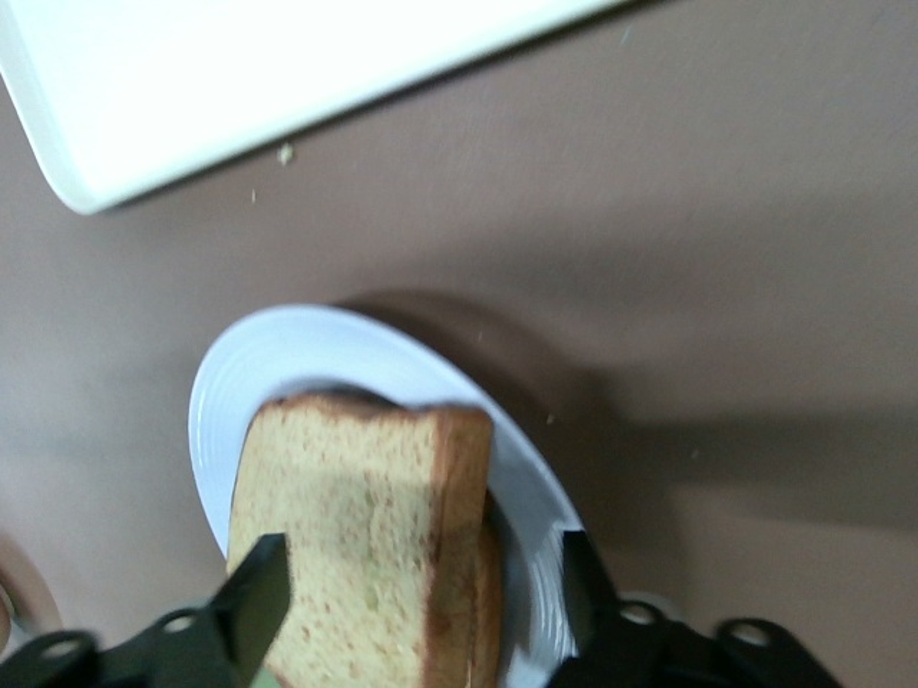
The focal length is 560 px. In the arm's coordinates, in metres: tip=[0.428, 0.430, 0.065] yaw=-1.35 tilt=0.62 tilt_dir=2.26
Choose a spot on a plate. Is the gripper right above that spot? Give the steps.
Plate: pixel (284, 350)
Going straight down, the gripper lands at: (433, 540)
Offset right in the picture ≈ -0.092 m
Offset up in the picture ≈ 0.032 m
Picture right, in the arm's axes = (cos(yaw), sin(yaw)) = (cos(-1.35), sin(-1.35)) = (0.219, -0.976)
Picture up, in the arm's axes = (-sin(yaw), cos(yaw)) = (0.976, 0.219)
Move = offset right * picture right + offset up * picture up = -0.092 * (0.219, -0.976) + 0.032 * (0.976, 0.219) = (0.011, 0.097) m
Target = tip + move = (0.428, 0.430) + (0.011, 0.097) = (0.439, 0.527) m
Length of the move = sqrt(0.011^2 + 0.097^2) = 0.098 m
Lined up (within 0.02 m)? 0.098 >= 0.02, so no
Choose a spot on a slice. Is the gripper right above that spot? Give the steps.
Slice: pixel (370, 488)
Going straight down, the gripper lands at: (433, 540)
Offset right in the picture ≈ -0.028 m
Offset up in the picture ≈ 0.005 m
Picture right, in the arm's axes = (cos(yaw), sin(yaw)) = (cos(-1.35), sin(-1.35)) = (0.219, -0.976)
Picture up, in the arm's axes = (-sin(yaw), cos(yaw)) = (0.976, 0.219)
Move = offset right * picture right + offset up * picture up = -0.028 * (0.219, -0.976) + 0.005 * (0.976, 0.219) = (-0.001, 0.028) m
Target = tip + move = (0.428, 0.430) + (-0.001, 0.028) = (0.427, 0.458) m
Length of the move = sqrt((-0.001)^2 + 0.028^2) = 0.028 m
Lined up (within 0.02 m)? 0.028 >= 0.02, so no
